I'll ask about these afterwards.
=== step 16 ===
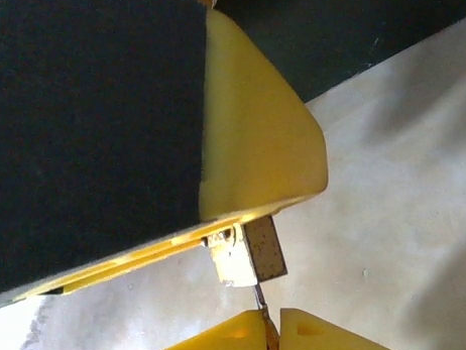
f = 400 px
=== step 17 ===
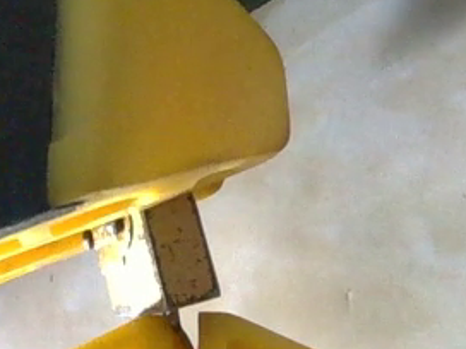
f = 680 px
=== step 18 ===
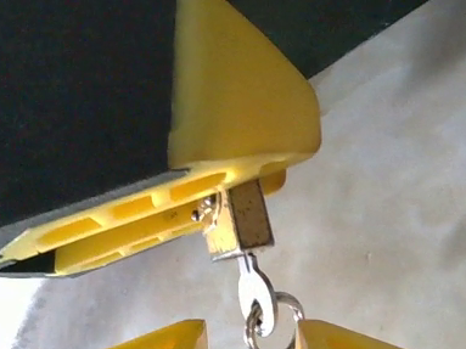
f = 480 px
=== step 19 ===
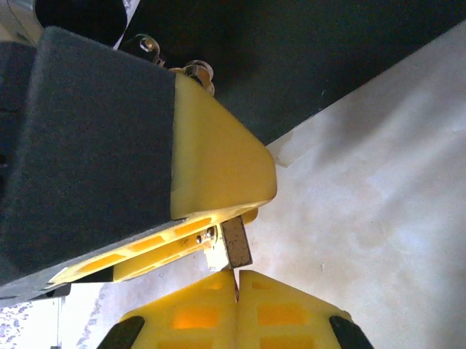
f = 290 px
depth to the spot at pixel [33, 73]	6.3 cm
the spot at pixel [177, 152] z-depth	6.3 cm
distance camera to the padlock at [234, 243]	8.2 cm
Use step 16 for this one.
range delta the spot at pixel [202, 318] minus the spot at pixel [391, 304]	6.0 cm
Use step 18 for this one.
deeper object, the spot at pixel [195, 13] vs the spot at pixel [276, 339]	The spot at pixel [276, 339]
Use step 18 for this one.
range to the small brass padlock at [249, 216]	9.5 cm
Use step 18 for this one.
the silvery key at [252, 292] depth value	10.1 cm
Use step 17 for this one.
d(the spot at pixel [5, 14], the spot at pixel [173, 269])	3.8 cm
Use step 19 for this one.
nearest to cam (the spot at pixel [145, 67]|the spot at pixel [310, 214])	The spot at pixel [145, 67]
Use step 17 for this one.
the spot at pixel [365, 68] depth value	12.1 cm
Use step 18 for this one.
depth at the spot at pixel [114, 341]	22.0 cm
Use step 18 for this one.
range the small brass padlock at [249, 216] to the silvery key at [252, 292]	1.7 cm
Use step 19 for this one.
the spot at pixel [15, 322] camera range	58.0 cm
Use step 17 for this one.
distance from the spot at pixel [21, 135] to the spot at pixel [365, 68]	7.6 cm
